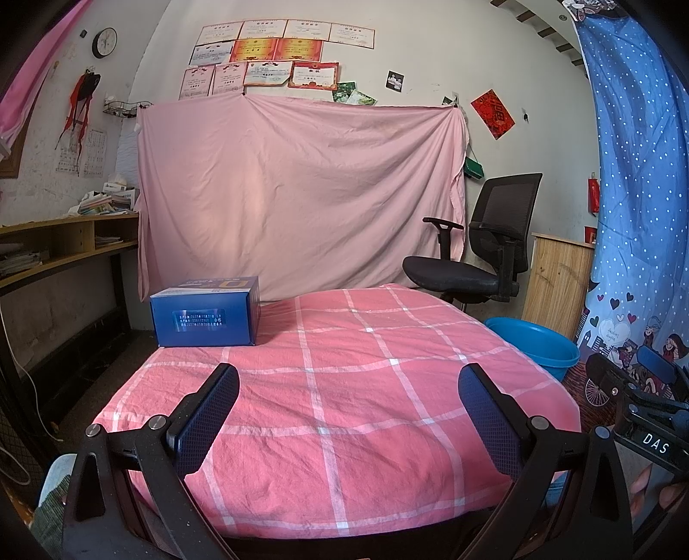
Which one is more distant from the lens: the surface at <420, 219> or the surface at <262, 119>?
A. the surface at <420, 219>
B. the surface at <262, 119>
A.
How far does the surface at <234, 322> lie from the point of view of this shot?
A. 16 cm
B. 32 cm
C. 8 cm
B.
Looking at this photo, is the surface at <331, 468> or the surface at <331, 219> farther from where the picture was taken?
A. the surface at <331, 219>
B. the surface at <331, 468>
A.
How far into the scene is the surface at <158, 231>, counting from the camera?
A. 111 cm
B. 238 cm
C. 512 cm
A.
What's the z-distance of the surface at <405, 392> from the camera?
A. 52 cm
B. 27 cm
B.
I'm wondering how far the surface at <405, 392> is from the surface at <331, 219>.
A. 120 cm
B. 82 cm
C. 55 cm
A.
